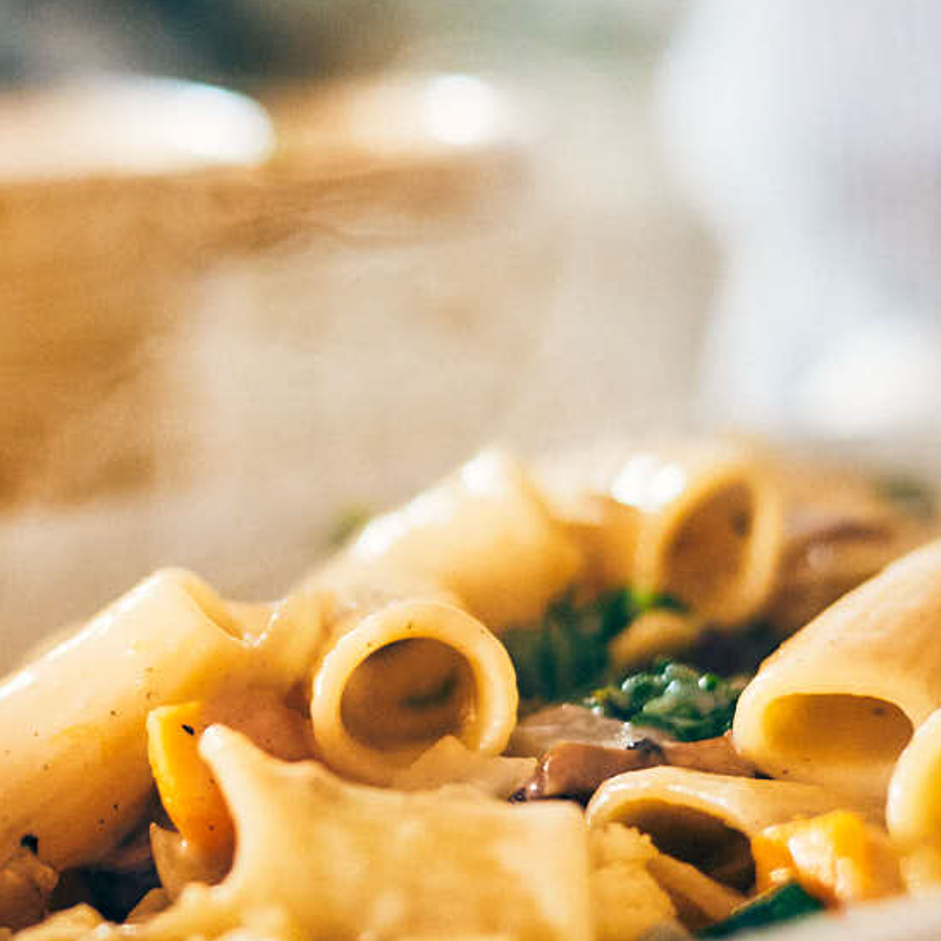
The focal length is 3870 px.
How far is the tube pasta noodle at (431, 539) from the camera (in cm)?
32.8
